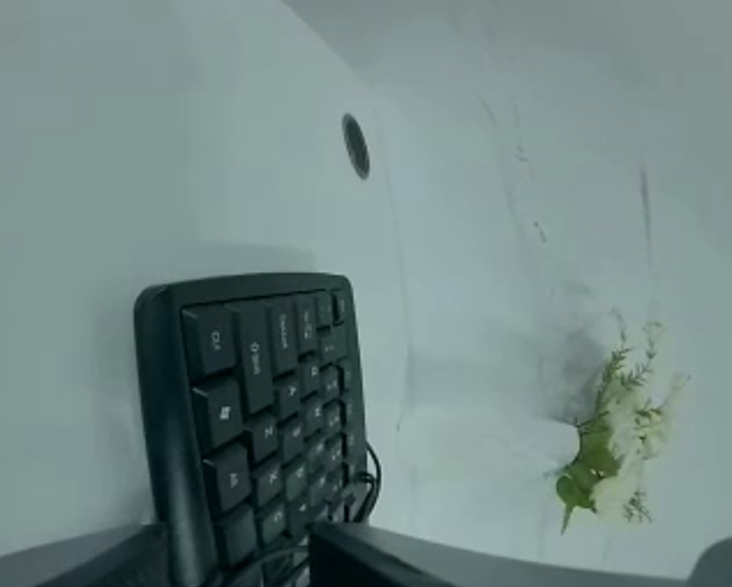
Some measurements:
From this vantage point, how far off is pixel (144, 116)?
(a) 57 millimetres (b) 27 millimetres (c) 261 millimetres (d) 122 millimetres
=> d
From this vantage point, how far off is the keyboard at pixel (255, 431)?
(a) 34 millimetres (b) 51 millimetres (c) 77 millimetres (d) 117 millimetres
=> d
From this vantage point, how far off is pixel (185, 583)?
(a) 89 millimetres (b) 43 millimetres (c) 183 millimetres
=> a
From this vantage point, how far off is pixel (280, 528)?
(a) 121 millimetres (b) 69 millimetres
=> a
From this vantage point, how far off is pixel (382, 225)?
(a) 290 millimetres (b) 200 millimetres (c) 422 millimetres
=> c
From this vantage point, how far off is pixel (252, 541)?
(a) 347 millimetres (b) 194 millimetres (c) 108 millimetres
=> c
